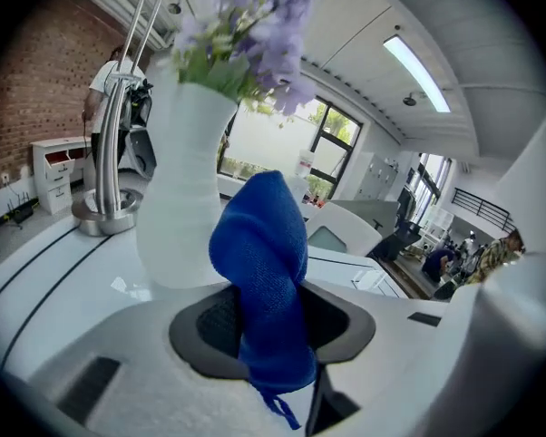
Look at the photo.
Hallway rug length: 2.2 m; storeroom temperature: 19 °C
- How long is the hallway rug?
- 2.2 m
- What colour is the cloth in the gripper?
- Blue
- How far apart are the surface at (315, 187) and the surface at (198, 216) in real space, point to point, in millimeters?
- 3095 millimetres.
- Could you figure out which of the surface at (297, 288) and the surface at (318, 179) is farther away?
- The surface at (318, 179).
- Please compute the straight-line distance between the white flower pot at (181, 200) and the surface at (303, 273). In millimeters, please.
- 116 millimetres.
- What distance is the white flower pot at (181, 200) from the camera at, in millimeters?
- 108 millimetres.
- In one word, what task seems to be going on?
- Grasping
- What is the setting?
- An indoor workspace
